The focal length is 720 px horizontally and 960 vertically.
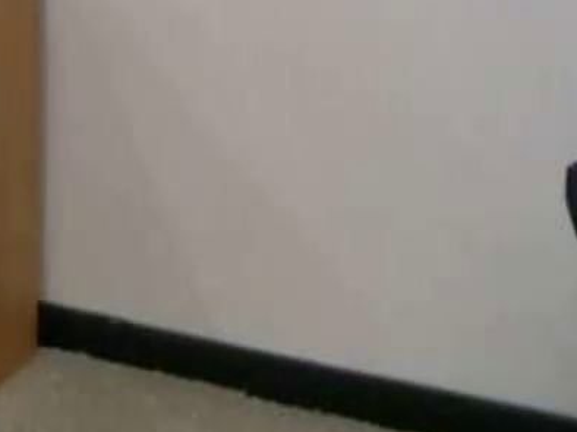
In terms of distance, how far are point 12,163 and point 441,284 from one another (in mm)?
553

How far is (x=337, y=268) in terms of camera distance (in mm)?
917

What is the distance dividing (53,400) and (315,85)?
1.464 feet

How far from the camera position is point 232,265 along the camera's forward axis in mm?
944

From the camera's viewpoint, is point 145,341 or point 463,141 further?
point 145,341

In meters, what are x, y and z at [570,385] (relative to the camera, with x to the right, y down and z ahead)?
(0.324, 0.147, 0.882)

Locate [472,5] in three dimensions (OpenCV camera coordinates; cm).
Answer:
(20.7, -18.3, 84.2)

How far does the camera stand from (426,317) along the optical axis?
0.903m

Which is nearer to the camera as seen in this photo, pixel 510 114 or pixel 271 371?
pixel 510 114

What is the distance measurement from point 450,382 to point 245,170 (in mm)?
320

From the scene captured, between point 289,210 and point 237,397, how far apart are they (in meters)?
0.199

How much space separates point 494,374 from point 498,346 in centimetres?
2.7

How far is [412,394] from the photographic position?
91.4 centimetres

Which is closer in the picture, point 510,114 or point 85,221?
point 510,114

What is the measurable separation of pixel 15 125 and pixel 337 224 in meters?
0.428

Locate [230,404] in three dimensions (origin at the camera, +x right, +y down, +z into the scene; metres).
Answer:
(-0.078, 0.183, 0.932)

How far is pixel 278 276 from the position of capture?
93.3 centimetres

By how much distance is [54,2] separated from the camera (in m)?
0.943

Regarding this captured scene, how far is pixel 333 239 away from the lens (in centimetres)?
91.2

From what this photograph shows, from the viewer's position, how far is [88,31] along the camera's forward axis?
93.8 cm

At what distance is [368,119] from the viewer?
2.896 feet
